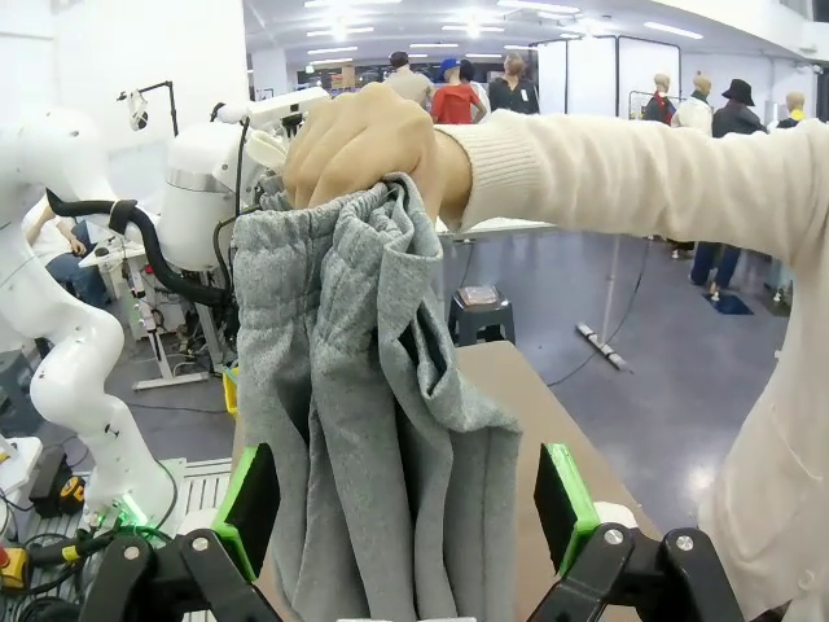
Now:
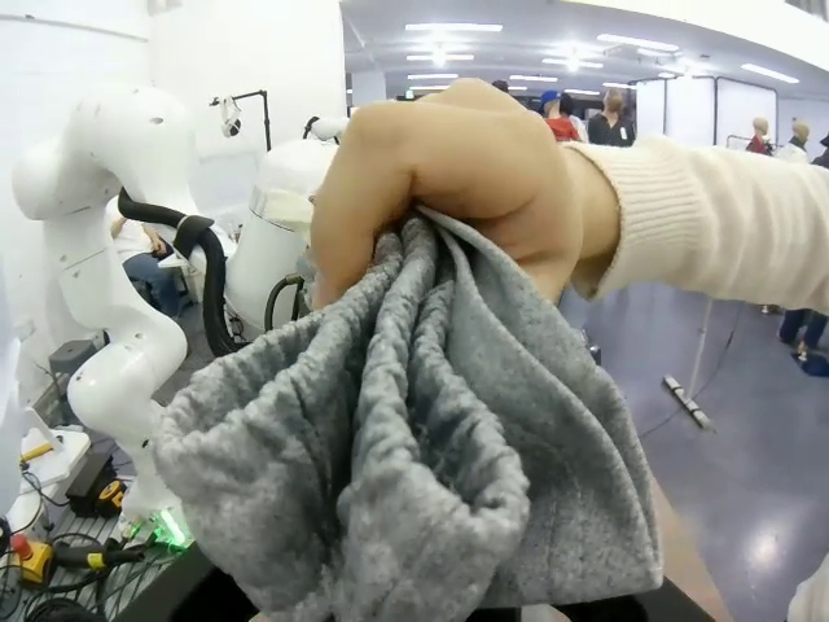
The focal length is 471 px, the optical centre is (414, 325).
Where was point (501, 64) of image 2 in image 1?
[402, 33]
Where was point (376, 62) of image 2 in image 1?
[275, 40]
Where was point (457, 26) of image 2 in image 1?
[357, 0]
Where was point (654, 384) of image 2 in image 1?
[567, 332]
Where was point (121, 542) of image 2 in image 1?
[90, 531]
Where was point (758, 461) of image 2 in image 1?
[676, 397]
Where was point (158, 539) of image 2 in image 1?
[124, 523]
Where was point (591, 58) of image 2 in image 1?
[491, 24]
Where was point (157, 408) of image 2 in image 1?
[111, 397]
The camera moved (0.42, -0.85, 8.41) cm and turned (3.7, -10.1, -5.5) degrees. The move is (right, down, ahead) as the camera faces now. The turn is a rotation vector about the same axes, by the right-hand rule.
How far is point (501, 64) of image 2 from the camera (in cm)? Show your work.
Same point in image 1: (402, 33)
Lens distortion: too large to triangulate
Depth ≈ 532.8 cm
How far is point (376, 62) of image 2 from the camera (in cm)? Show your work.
Same point in image 1: (275, 40)
Lens distortion: too large to triangulate
Depth ≈ 535.1 cm
